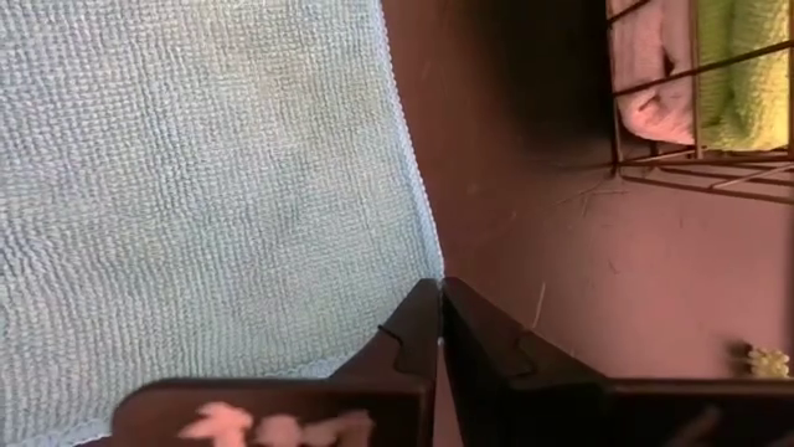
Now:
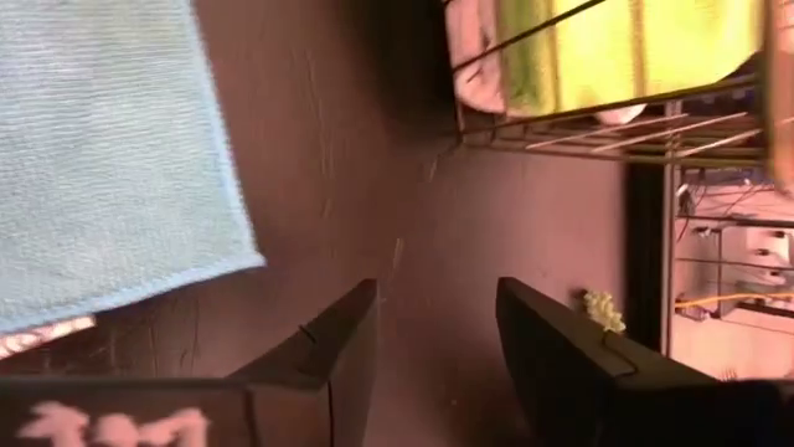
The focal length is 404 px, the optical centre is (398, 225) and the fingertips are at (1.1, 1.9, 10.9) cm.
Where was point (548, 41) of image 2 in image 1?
[773, 63]
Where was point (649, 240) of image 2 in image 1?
out of view
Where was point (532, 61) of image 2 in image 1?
[743, 86]
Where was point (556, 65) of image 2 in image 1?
[780, 91]
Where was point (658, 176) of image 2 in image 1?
out of view
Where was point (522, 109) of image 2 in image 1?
[720, 143]
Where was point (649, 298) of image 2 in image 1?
out of view
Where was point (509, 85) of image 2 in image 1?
[700, 112]
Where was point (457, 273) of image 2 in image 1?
[605, 323]
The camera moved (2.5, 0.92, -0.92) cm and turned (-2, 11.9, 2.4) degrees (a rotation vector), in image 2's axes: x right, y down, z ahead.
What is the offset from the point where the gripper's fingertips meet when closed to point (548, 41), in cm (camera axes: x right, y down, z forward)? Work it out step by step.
Same point in image 1: (773, 63)
Lens distortion: small
With the camera's turn undone = (773, 63) rotated by (2, -11.9, -2.4) degrees = (638, 59)
Shift in x = 638 - 548 = 90 px
Pixels from centre = 638 - 398 = 240 px
Depth = (focal length * move right - pixels from centre * move ahead) / shift = (404 * 2.5 - 240 * (-0.92)) / 90 = (1010 - (-220.8)) / 90 = 1230.8 / 90 = 13.7 cm
Right of the camera = (x - centre x) * depth / focal length = (548 - 398) * 13.7 / 404 = 5.1 cm
Down from the camera = (y - centre y) * depth / focal length = (41 - 225) * 13.7 / 404 = -6.2 cm
Offset = (right, down, depth) - fingertips = (5.1, -6.2, 13.7) - (1.1, 1.9, 10.9) = (4.0, -8.1, 2.8) cm
Would the fingertips close on that exact spot? no
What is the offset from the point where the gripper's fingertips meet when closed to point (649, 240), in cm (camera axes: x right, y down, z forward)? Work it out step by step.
Same point in image 1: out of view, so can't triangulate
Depth: about 30.1 cm
Right of the camera: about 18.9 cm
Down from the camera: about 1.1 cm
Offset = (right, down, depth) - fingertips = (18.9, 1.1, 30.1) - (1.1, 1.9, 10.9) = (17.8, -0.8, 19.2) cm
Would the fingertips close on that exact spot? no
